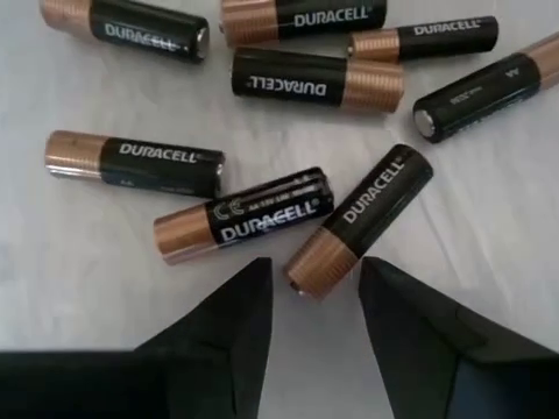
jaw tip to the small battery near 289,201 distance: 1.1 inches
